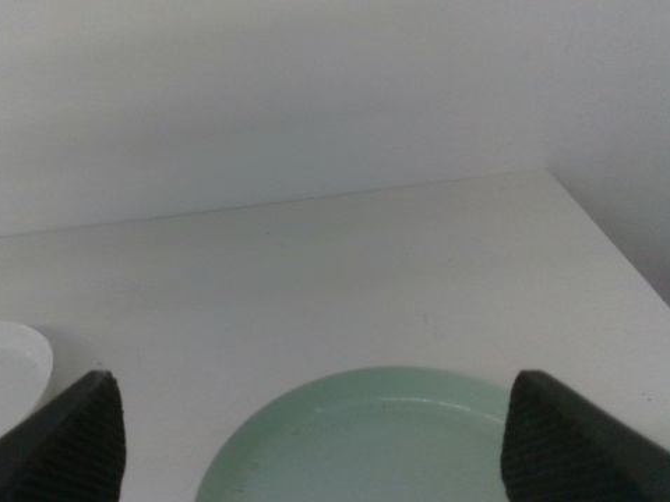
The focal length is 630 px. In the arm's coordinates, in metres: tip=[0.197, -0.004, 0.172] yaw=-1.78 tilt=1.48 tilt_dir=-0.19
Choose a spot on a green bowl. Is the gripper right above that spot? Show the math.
Green bowl: at (377, 432)
Spot straight below the gripper: below the image
Offset right in the image ≈ 0.021 m
Offset up in the image ≈ 0.173 m
Image right, in the arm's axes = (cos(yaw), sin(yaw)) = (cos(-1.78), sin(-1.78)) = (-0.208, -0.978)
Image up, in the arm's axes = (-sin(yaw), cos(yaw)) = (0.978, -0.208)
Move = offset right × image right + offset up × image up = 0.021 × (-0.208, -0.978) + 0.173 × (0.978, -0.208) = (0.165, -0.057) m
Target = tip + move = (0.197, -0.004) + (0.165, -0.057) = (0.362, -0.061) m
Length of the move = √(0.165² + (-0.057)²) = 0.175 m
Lined up (within 0.02 m)? 0.175 ≥ 0.02, so no
